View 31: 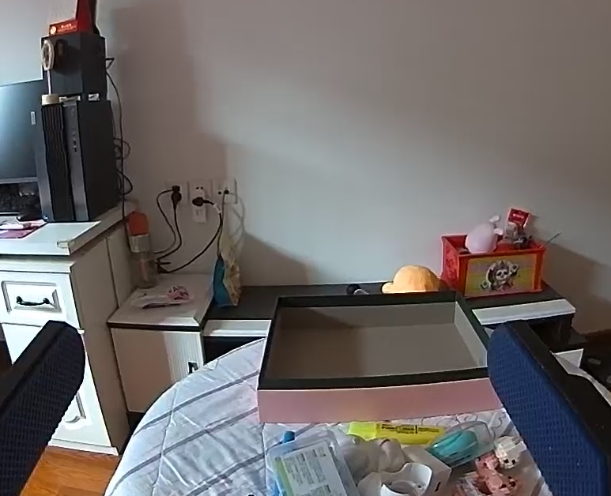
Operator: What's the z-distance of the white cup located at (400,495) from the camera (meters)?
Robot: 0.34 m
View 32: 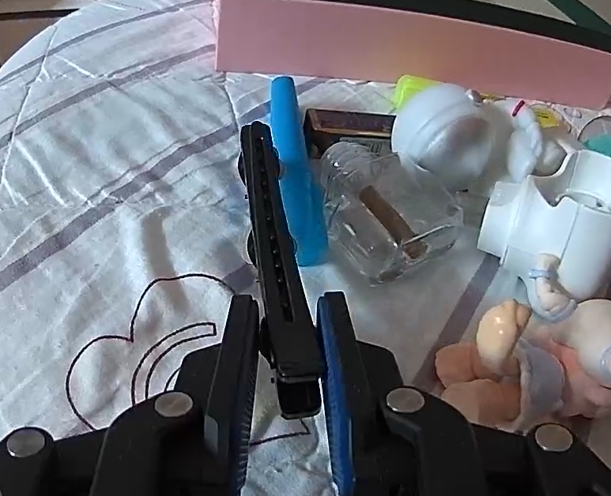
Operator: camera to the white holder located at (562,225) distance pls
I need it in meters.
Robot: 0.14 m
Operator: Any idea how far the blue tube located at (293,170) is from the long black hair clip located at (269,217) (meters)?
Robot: 0.04 m
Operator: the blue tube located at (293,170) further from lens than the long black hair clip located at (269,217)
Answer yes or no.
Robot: yes
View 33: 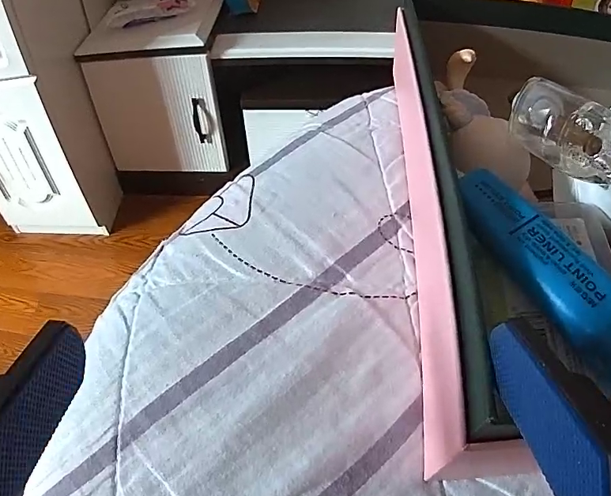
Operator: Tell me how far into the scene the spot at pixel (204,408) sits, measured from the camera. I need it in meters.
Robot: 0.15 m
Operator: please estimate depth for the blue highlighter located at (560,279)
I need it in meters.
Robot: 0.13 m
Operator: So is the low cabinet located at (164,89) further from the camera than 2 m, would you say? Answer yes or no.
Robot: no
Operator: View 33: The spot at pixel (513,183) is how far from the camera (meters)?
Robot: 0.17 m
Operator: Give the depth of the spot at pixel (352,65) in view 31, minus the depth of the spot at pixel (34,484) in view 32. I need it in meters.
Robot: 1.47 m
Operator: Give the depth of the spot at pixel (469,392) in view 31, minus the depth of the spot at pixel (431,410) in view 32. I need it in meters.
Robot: 0.42 m
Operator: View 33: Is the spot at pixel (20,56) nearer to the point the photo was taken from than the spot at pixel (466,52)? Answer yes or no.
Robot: no
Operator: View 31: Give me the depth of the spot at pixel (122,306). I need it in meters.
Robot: 1.46 m
